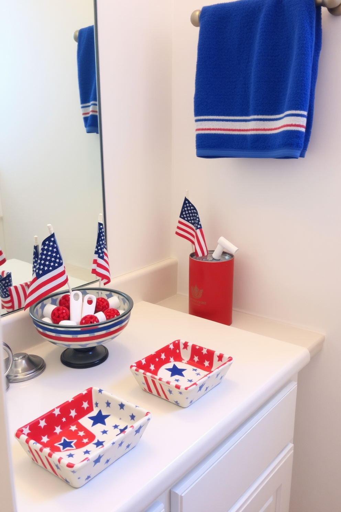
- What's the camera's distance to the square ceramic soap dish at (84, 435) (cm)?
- 87.2 cm
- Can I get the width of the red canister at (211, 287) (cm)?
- 8.0 cm
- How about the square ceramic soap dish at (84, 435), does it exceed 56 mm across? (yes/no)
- Yes
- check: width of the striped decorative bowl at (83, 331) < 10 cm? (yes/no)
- No
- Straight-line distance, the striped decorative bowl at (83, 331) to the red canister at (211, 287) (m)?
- 0.299 m
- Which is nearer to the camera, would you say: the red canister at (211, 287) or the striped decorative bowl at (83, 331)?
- The striped decorative bowl
